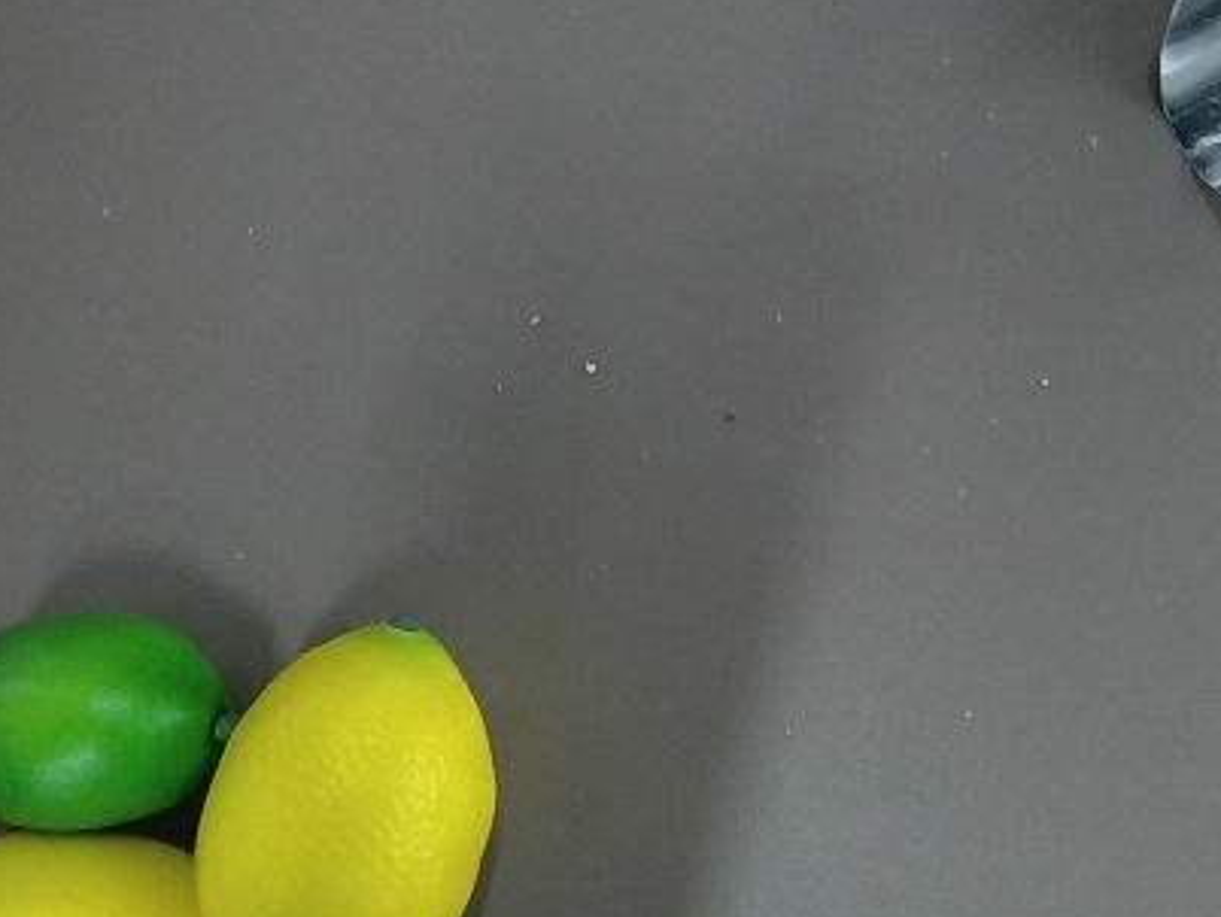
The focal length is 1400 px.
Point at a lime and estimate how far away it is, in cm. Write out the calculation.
Position in the image: (80, 718)
Edges: (83, 614), (83, 827)
Size in the image = 827 - 614 = 213 px
Actual size ≈ 5.1 cm
Distance = focal length × actual size / size in the image = 1400 × 5.1 / 213 = 33.5 cm
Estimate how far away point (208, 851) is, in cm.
32.4
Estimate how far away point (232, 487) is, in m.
0.379
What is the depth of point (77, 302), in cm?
38.5
